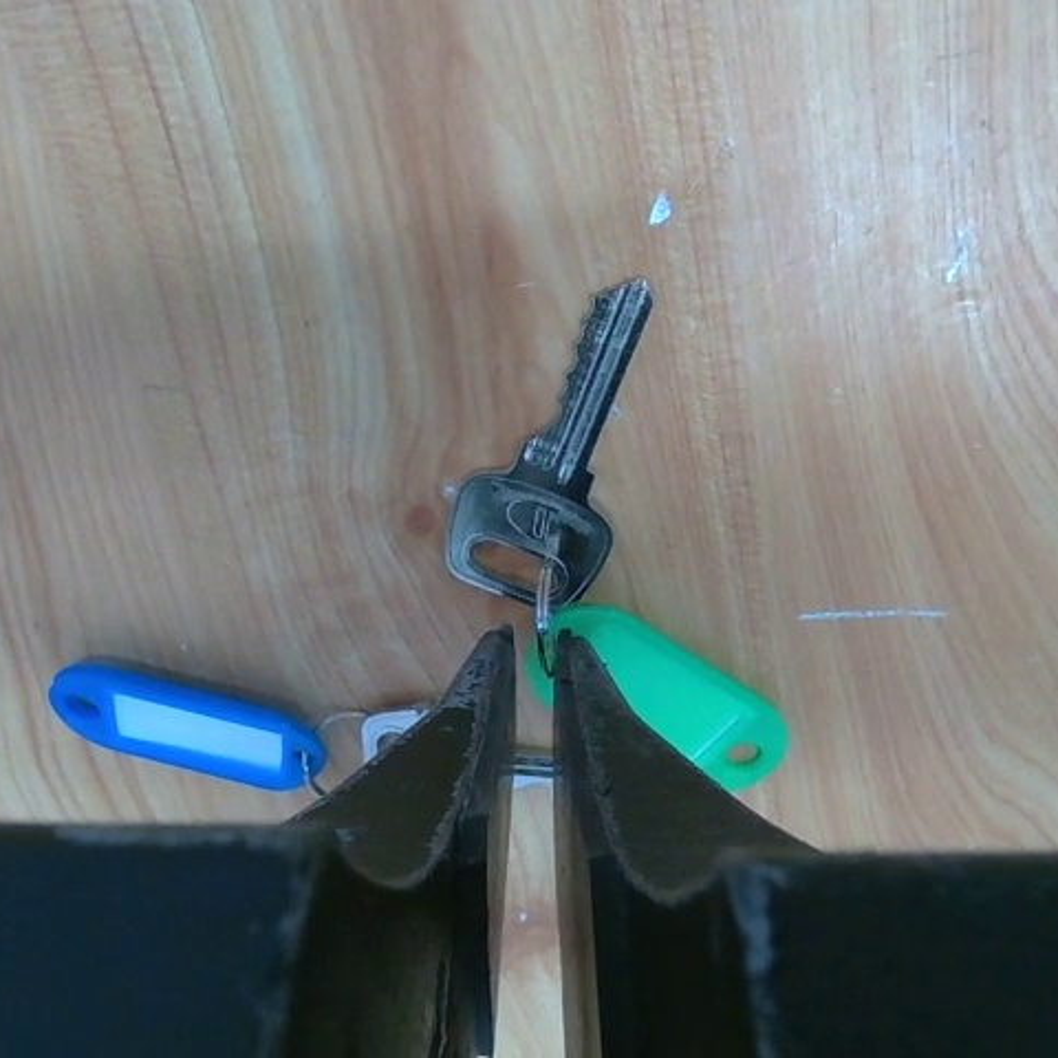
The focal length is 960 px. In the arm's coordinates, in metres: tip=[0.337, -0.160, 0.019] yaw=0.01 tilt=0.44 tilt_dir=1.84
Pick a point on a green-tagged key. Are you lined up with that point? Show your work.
Green-tagged key: at (563, 474)
Going straight down, the gripper lands at: (541, 622)
Offset right in the image ≈ 0.003 m
Offset up in the image ≈ 0.026 m
Image right, in the arm's axes = (cos(yaw), sin(yaw)) = (cos(0.01), sin(0.01)) = (1.000, 0.010)
Image up, in the arm's axes = (-sin(yaw), cos(yaw)) = (-0.010, 1.000)
Move = offset right * image right + offset up * image up = 0.003 * (1.000, 0.010) + 0.026 * (-0.010, 1.000) = (0.003, 0.026) m
Goal = tip + move = (0.337, -0.160) + (0.003, 0.026) = (0.340, -0.134) m
Length of the move = sqrt(0.003^2 + 0.026^2) = 0.026 m
Lined up (within 0.02 m)? 0.026 >= 0.02, so no
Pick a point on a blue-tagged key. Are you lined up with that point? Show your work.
Blue-tagged key: at (186, 724)
Going straight down, the gripper lands at: (541, 622)
Offset right in the image ≈ -0.060 m
Offset up in the image ≈ -0.020 m
Image right, in the arm's axes = (cos(yaw), sin(yaw)) = (cos(0.01), sin(0.01)) = (1.000, 0.010)
Image up, in the arm's axes = (-sin(yaw), cos(yaw)) = (-0.010, 1.000)
Move = offset right * image right + offset up * image up = -0.060 * (1.000, 0.010) + (-0.020) * (-0.010, 1.000) = (-0.060, -0.021) m
Goal = tip + move = (0.337, -0.160) + (-0.060, -0.021) = (0.277, -0.181) m
Length of the move = sqrt((-0.060)^2 + (-0.021)^2) = 0.064 m
Lined up (within 0.02 m)? 0.064 >= 0.02, so no
